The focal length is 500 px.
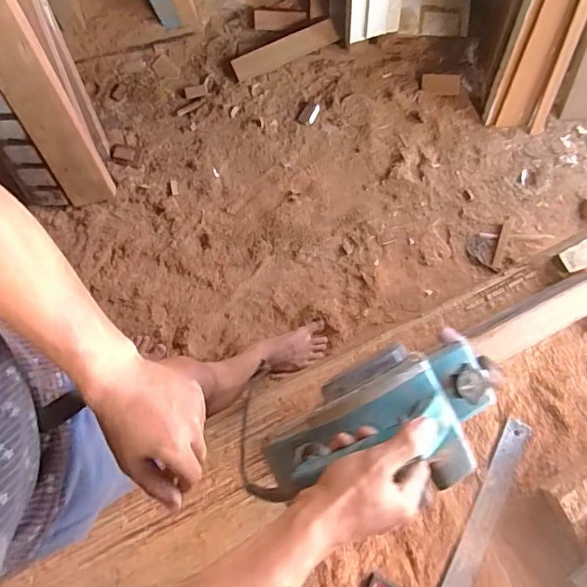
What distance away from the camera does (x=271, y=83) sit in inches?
56.50

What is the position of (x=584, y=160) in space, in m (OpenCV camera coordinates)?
(0.855, -0.395, 1.399)

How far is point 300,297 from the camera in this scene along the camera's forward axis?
1.37m

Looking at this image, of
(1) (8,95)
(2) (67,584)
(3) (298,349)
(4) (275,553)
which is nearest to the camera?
(4) (275,553)

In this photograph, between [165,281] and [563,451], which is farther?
[165,281]

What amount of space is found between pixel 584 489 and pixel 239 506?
45.3cm

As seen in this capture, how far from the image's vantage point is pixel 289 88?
1440 millimetres

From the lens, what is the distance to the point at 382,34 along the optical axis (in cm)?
134.8

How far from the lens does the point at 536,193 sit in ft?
4.57

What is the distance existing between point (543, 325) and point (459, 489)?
0.832 ft

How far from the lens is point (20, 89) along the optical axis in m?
1.05

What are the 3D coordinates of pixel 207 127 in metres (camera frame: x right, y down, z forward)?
(-0.250, -0.493, 1.418)

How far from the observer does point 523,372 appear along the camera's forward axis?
0.76 meters

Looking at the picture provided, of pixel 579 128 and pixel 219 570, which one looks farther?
pixel 579 128

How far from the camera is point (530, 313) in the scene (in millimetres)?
655

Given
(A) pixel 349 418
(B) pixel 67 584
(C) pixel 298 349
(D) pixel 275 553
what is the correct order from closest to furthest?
1. (D) pixel 275 553
2. (A) pixel 349 418
3. (B) pixel 67 584
4. (C) pixel 298 349

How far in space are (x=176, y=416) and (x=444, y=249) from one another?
3.533 ft

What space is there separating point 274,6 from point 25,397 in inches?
54.66

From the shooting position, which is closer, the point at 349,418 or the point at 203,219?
the point at 349,418

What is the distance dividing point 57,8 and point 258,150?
64.4 centimetres

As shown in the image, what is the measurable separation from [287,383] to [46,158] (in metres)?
0.89

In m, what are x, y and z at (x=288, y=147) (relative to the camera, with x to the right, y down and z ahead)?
(-0.014, -0.429, 1.405)

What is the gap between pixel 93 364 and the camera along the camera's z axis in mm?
450
